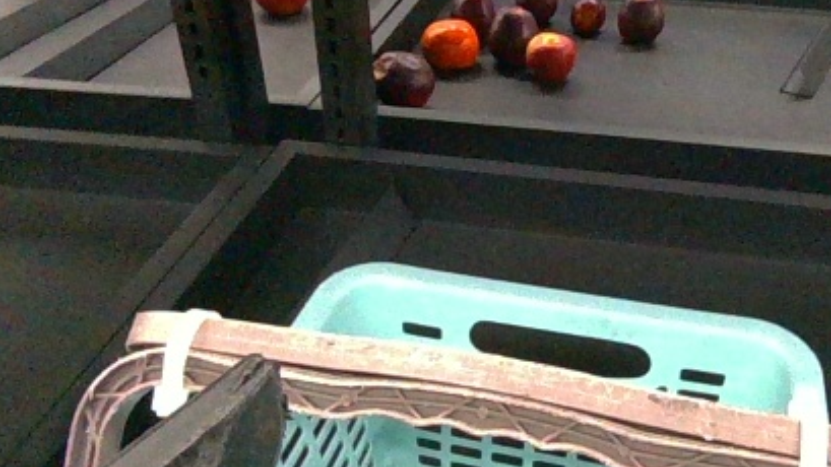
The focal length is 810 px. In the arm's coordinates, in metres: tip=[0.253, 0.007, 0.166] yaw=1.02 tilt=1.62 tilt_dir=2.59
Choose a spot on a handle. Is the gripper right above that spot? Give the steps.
Handle: pixel (555, 413)
Going straight down, the gripper lands: below the picture
Error right in the picture ≈ 0.002 m
Error up in the picture ≈ 0.114 m
Picture right, in the arm's axes = (cos(yaw), sin(yaw)) = (cos(1.02), sin(1.02)) = (0.523, 0.852)
Picture up, in the arm's axes = (-sin(yaw), cos(yaw)) = (-0.852, 0.523)
Move = error right × picture right + error up × picture up = 0.002 × (0.523, 0.852) + 0.114 × (-0.852, 0.523) = (-0.096, 0.061) m
Goal = tip + move = (0.253, 0.007) + (-0.096, 0.061) = (0.157, 0.068) m
Distance to move = √((-0.096)² + 0.061²) = 0.114 m
Lined up (within 0.02 m)? 0.114 ≥ 0.02, so no
